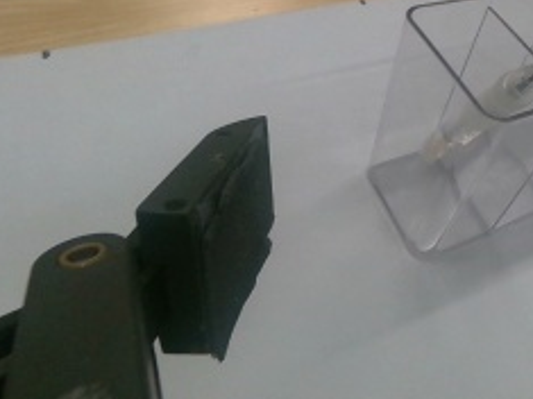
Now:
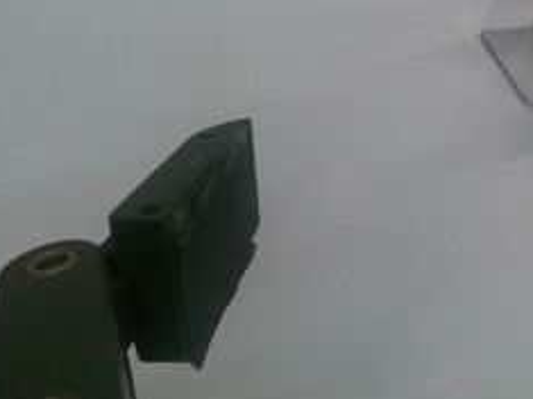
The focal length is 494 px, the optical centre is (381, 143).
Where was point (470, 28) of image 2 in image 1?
[358, 164]
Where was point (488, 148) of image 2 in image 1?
[373, 320]
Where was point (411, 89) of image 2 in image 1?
[291, 259]
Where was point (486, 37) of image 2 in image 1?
[373, 174]
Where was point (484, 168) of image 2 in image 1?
[367, 348]
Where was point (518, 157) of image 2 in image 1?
[405, 325]
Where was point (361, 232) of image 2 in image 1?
out of view
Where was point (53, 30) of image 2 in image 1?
out of view
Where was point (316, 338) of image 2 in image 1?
out of view
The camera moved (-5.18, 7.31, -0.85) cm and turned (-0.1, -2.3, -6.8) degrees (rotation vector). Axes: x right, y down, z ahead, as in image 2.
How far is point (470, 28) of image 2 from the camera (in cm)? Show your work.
Same point in image 1: (358, 164)
Lens distortion: small
Without the rotation = (358, 164) rotated by (0.1, 2.3, 6.8) degrees = (376, 161)
Disparity in y = 161 - 28 = 133 px
Pixels from centre = 161 - 143 = 18 px
Depth = (focal length * move down - pixels from centre * move ahead) / disparity = (494 * 7.31 - 18 * (-0.85)) / 133 = (3611.14 - (-15.3)) / 133 = 3626.44 / 133 = 27.3 cm
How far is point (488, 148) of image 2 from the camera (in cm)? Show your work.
Same point in image 1: (373, 320)
Lens distortion: small
Without the rotation = (373, 320) rotated by (0.1, 2.3, 6.8) degrees = (372, 318)
Disparity in y = 318 - 148 = 170 px
Pixels from centre = 318 - 143 = 175 px
Depth = (focal length * move down - pixels from centre * move ahead) / disparity = (494 * 7.31 - 175 * (-0.85)) / 170 = (3611.14 - (-148.75)) / 170 = 3759.89 / 170 = 22.1 cm
